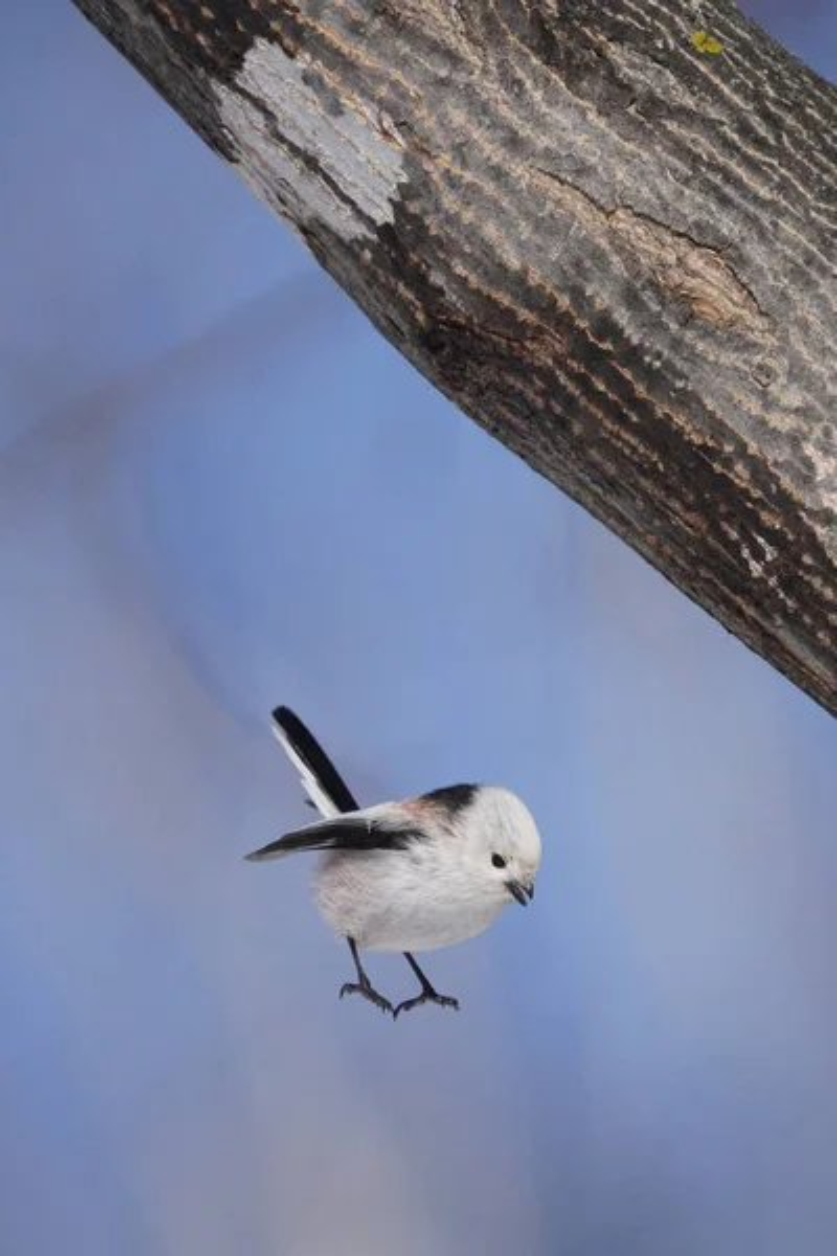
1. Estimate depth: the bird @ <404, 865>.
26.2 inches
